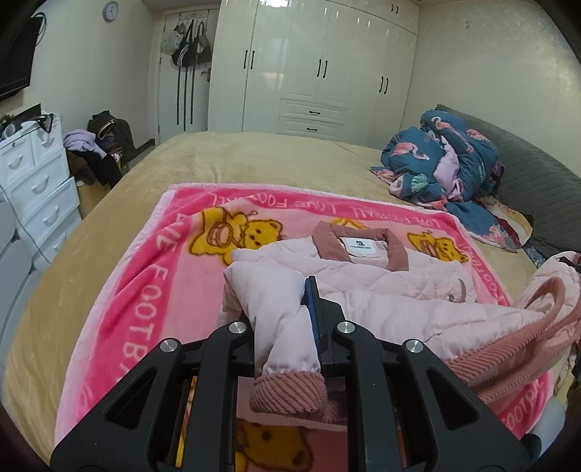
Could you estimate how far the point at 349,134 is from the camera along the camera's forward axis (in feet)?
8.21

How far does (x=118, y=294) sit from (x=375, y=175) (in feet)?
3.83

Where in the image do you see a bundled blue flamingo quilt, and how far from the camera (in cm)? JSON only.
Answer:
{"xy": [439, 159], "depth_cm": 89.1}

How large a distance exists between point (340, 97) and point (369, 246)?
233.3cm

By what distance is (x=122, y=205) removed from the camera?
54.8cm

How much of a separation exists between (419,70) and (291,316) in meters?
3.14

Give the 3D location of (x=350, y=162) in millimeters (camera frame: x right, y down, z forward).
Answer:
(348, -396, 1212)

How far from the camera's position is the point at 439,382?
4.9 cm

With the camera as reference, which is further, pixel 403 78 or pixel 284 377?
pixel 403 78

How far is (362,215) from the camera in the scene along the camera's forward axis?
26.40 inches

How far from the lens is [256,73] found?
1.92m

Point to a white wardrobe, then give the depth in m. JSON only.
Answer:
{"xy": [316, 65], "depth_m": 1.938}

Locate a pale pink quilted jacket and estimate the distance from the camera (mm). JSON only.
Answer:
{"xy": [381, 287], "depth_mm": 337}

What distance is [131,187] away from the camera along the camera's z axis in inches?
25.11

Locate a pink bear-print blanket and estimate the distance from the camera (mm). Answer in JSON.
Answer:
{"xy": [152, 276], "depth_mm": 357}

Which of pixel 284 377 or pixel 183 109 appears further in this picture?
pixel 183 109

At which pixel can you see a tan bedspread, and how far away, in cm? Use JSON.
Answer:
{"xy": [254, 155], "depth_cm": 104.2}

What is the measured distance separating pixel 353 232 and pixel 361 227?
81 mm

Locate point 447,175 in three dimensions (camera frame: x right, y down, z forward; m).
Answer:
(0.749, -0.263, 0.852)

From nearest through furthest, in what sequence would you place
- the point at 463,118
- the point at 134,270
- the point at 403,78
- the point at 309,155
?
the point at 134,270, the point at 309,155, the point at 463,118, the point at 403,78

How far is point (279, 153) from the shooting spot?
1.12m

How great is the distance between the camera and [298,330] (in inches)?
3.10

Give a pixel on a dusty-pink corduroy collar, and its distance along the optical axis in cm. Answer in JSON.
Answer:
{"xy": [396, 251], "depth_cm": 48.4}
